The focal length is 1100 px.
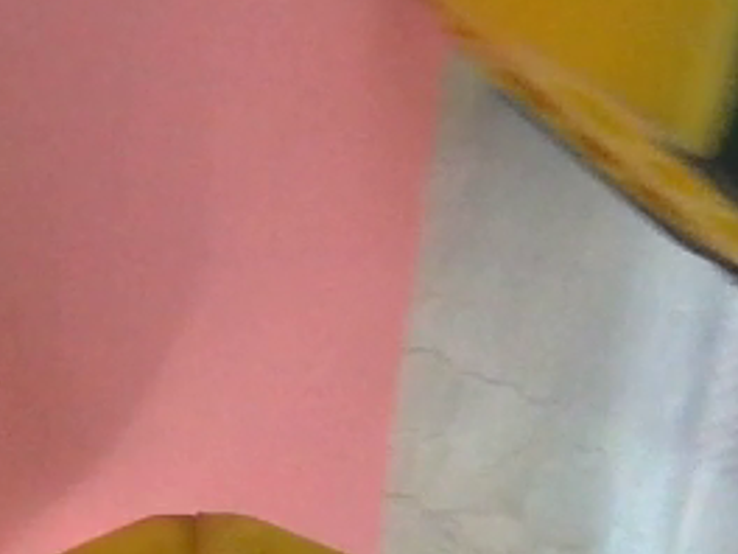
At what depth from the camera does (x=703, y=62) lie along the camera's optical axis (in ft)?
0.352

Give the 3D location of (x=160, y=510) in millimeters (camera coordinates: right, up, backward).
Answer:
(-25, -27, -131)

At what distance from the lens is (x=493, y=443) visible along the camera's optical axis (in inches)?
8.53

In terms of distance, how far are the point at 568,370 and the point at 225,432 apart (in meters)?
0.119

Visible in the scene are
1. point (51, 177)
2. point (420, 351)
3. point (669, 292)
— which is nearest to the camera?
point (51, 177)

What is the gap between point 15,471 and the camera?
0.349ft

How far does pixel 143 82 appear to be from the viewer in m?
0.100

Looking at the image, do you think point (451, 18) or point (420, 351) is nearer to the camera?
point (451, 18)

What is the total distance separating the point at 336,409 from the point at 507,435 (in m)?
0.071

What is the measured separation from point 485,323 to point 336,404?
0.139 ft

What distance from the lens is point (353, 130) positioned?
0.441 feet

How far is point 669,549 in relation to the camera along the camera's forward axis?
15.87 inches

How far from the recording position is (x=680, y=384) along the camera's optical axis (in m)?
0.326

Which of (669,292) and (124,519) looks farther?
(669,292)

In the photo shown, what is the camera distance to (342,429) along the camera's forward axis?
0.162 meters

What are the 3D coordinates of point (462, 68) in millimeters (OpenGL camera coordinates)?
(13, 29, -152)

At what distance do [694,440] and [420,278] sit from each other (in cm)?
23.2

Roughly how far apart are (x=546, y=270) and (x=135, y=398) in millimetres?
107

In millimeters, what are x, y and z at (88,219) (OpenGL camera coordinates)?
(-26, 5, -101)

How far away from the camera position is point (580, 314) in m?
0.232

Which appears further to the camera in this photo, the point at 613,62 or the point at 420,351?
the point at 420,351

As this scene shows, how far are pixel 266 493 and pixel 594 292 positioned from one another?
4.12 inches

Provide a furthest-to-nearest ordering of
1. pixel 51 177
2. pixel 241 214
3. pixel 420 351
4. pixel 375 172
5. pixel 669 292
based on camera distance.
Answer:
pixel 669 292 → pixel 420 351 → pixel 375 172 → pixel 241 214 → pixel 51 177
